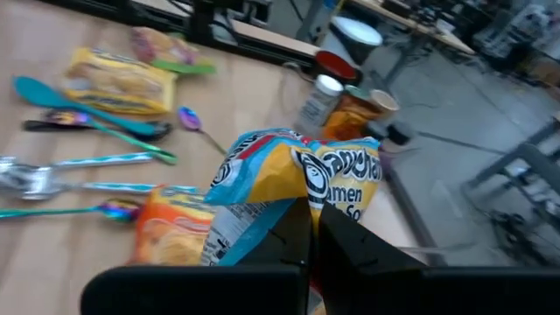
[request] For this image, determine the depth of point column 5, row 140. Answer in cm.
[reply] 31.8 cm or so.
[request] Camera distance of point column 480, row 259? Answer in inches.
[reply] The camera is 74.6 in from point column 480, row 259.
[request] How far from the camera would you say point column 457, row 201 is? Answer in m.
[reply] Its depth is about 2.239 m.
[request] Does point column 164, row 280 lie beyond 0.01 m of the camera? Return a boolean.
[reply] true
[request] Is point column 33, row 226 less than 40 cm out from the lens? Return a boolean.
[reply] true
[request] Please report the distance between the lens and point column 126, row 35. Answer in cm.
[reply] Depth: 53.3 cm.
